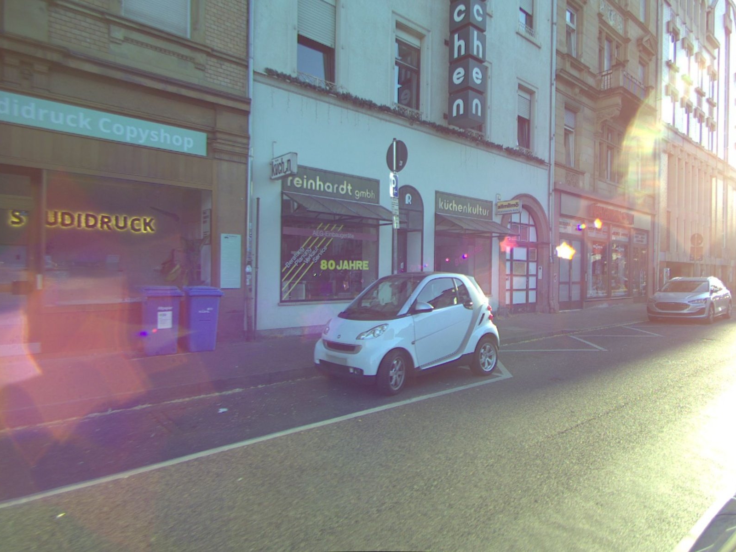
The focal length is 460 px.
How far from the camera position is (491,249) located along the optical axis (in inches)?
565

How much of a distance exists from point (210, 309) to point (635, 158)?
2120 cm

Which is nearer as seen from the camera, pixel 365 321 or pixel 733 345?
pixel 365 321

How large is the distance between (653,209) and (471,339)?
20.5 metres

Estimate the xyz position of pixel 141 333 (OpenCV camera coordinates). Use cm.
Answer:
(-380, 93, 778)

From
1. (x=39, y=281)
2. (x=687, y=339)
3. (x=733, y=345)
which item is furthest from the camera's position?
(x=687, y=339)

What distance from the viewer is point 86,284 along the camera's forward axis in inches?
322

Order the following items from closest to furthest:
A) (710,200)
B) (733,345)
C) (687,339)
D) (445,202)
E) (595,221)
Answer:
(733,345) → (687,339) → (445,202) → (595,221) → (710,200)

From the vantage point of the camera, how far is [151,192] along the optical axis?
36.1 ft

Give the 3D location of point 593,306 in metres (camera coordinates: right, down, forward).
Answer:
(9.25, 1.20, 18.53)

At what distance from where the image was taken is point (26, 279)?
24.3 ft

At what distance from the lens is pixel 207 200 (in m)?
8.94

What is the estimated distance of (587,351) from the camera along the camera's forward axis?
881 centimetres

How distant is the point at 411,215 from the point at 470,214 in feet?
6.87

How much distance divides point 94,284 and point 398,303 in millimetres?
5677

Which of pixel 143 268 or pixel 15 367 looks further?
pixel 143 268

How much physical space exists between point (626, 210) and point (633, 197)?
4.15 feet

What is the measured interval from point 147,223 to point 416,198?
677cm

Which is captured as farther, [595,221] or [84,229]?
[595,221]

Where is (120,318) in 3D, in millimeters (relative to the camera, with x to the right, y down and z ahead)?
(-4063, 668, 7618)

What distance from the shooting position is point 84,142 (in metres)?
7.24

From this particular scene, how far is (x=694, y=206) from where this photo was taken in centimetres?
2683

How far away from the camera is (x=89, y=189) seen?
10.2 m
